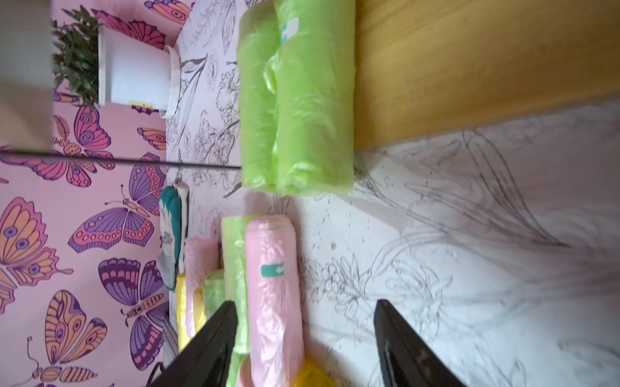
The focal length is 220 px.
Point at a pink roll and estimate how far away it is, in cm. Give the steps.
Position in the image: (274, 308)
Opposite edges: (248, 302), (299, 300)
Apparent size = √((299 - 248)² + (302 - 300)²) = 51 px
Physical size ≈ 4.6 cm
Depth = focal length · physical size / apparent size = 220 · 4.6 / 51 = 19.8 cm
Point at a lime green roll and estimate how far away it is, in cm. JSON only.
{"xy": [233, 223], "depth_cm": 23.6}
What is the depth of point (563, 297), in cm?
9.4
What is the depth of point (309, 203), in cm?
20.8
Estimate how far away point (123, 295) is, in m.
0.618
